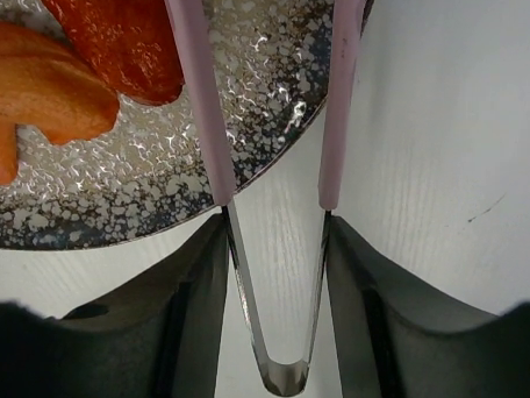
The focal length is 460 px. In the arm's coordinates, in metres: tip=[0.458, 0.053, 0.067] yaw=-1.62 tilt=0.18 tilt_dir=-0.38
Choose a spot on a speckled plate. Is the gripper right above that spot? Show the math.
Speckled plate: at (120, 186)
Where the gripper would land: (270, 148)
Offset right in the image ~ -0.067 m
Offset up in the image ~ -0.024 m
Image right, in the arm's axes = (cos(yaw), sin(yaw)) = (cos(-1.62), sin(-1.62)) = (-0.049, -0.999)
Image up, in the arm's axes = (-sin(yaw), cos(yaw)) = (0.999, -0.049)
Move = offset right * image right + offset up * image up = -0.067 * (-0.049, -0.999) + (-0.024) * (0.999, -0.049) = (-0.021, 0.068) m
Target = tip + move = (0.458, 0.053) + (-0.021, 0.068) = (0.437, 0.121) m
Length of the move = sqrt((-0.021)**2 + 0.068**2) = 0.071 m
Lined up (within 0.02 m)? 0.071 >= 0.02, so no
